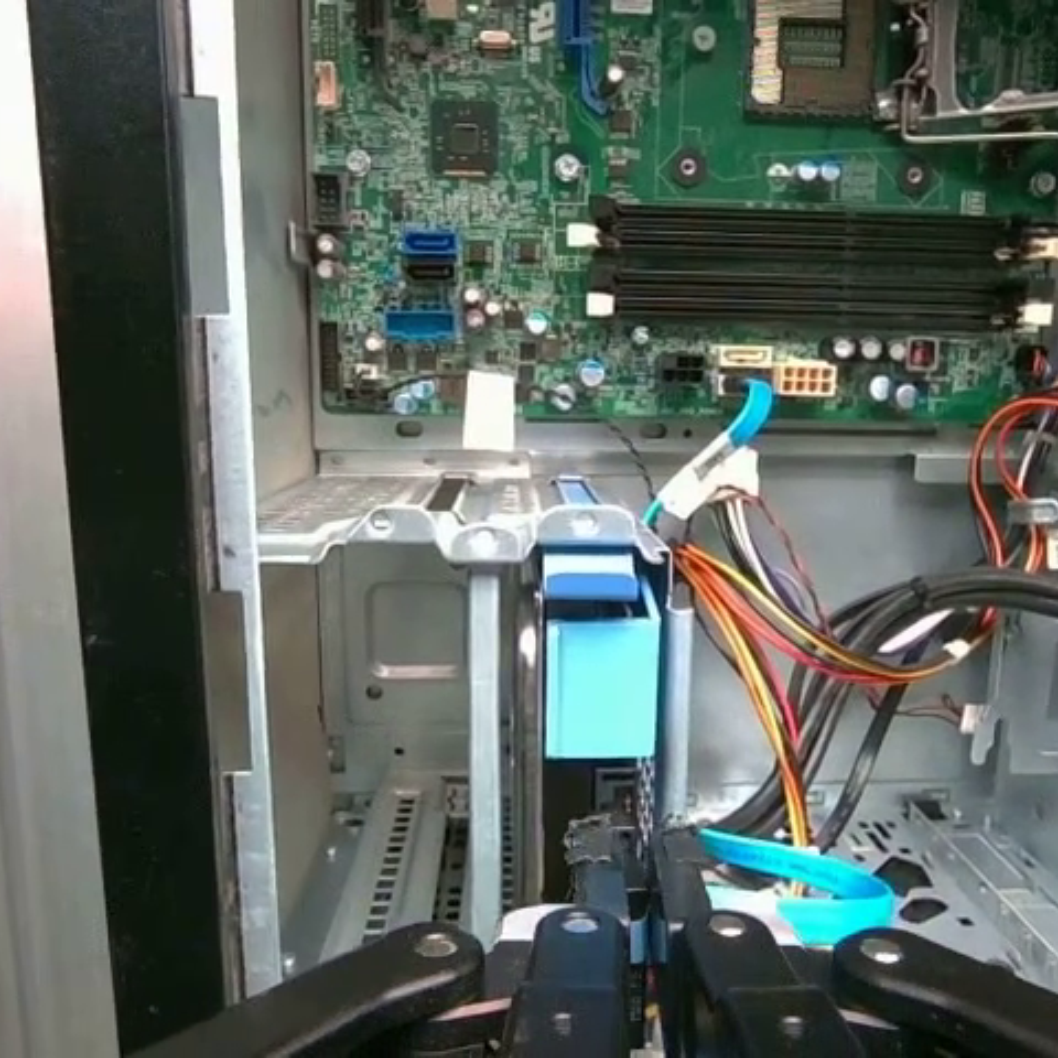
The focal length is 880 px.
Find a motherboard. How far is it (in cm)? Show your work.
Pixel: (635, 208)
Edge pixels: (314, 212), (1054, 212)
Apparent size = 1054 − 314 = 740 px
Actual size ≈ 24.4 cm
Depth = focal length × actual size / apparent size = 880 × 24.4 / 740 = 29.0 cm
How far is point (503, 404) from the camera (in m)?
0.240
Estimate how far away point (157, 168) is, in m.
0.127
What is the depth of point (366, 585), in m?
0.314
